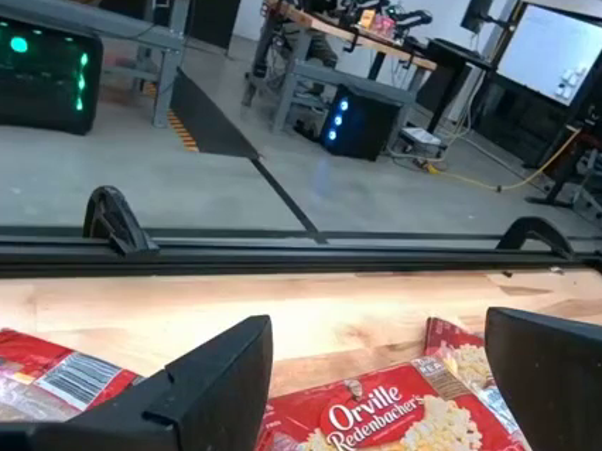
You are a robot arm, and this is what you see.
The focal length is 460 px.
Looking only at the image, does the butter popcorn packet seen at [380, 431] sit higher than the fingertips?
no
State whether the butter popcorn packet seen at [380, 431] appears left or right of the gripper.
right
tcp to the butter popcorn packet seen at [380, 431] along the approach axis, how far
11.4 cm
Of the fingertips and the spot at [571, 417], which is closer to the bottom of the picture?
the spot at [571, 417]
